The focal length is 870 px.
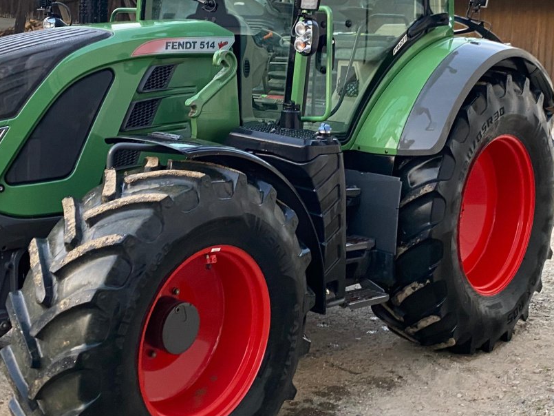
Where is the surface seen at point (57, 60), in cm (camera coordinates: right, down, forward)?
(-79, -53, 307)

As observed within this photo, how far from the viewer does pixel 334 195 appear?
11.5ft

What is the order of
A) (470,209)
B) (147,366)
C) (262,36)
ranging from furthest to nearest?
(470,209) > (262,36) > (147,366)

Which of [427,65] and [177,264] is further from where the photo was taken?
[427,65]

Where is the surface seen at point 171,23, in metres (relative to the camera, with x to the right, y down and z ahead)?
(-0.44, -0.76, 3.51)

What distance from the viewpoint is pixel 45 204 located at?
3.11 metres

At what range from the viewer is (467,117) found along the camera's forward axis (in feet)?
13.1

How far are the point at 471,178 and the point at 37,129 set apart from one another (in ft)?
7.76

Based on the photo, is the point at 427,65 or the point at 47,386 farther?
the point at 427,65

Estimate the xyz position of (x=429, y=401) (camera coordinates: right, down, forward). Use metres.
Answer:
(0.65, 0.81, 3.76)

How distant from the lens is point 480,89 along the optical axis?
4198mm

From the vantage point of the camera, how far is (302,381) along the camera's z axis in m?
3.93

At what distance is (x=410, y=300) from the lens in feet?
12.8

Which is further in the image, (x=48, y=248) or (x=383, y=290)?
(x=383, y=290)

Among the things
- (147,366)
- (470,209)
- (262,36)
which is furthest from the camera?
(470,209)

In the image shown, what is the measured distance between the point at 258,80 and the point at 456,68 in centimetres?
97

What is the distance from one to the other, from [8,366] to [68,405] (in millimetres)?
226

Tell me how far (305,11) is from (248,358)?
1412 mm

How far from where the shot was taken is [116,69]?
3209 millimetres

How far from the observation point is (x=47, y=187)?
3107 millimetres

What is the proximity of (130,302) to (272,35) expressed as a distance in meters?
1.60

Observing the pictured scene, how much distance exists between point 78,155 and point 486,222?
95.7 inches

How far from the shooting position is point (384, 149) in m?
3.82
